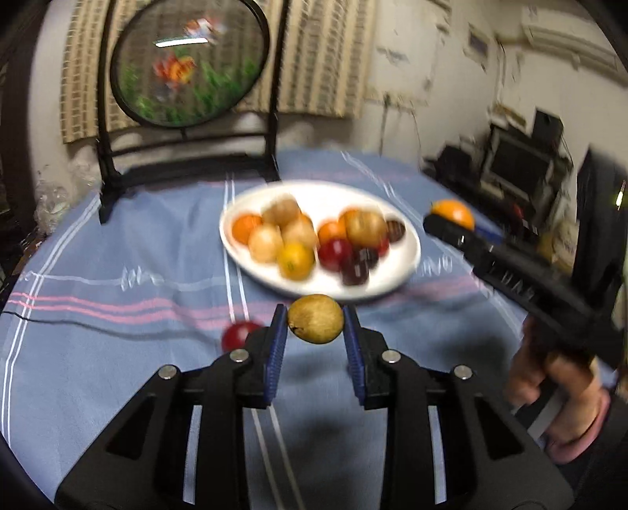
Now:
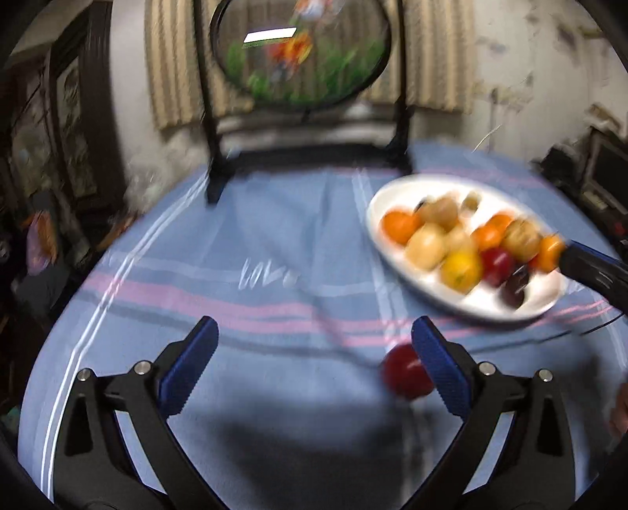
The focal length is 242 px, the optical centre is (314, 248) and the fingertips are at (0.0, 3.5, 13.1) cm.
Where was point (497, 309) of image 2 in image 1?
[340, 291]
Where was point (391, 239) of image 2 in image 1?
[237, 239]
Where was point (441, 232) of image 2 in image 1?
[276, 230]
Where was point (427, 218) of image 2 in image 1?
[265, 220]
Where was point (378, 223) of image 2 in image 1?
[229, 227]
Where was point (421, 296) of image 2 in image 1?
[263, 285]
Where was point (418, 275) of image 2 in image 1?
[259, 268]
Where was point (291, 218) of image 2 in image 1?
[163, 228]
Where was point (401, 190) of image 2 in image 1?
[257, 196]
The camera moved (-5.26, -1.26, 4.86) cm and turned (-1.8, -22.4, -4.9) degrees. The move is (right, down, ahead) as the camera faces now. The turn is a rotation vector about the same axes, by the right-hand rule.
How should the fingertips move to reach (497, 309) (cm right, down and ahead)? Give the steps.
Same point in image 1: (340, 291)
Lens distortion: too large to triangulate
Depth by eye ≈ 16.9 cm
Right of the camera ≈ 16.8 cm
Down from the camera ≈ 5.6 cm
Offset = (right, down, depth) - fingertips = (16.8, 5.6, 16.9) - (0.0, 3.5, 13.1) = (16.8, 2.1, 3.8) cm
Between the fingers? no
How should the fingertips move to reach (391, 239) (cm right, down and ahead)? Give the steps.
Same point in image 1: (237, 239)
Lens distortion: too large to triangulate
Depth by eye ≈ 22.9 cm
Right of the camera ≈ 7.7 cm
Down from the camera ≈ -0.9 cm
Offset = (right, down, depth) - fingertips = (7.7, -0.9, 22.9) - (0.0, 3.5, 13.1) = (7.7, -4.4, 9.8) cm
Between the fingers? no
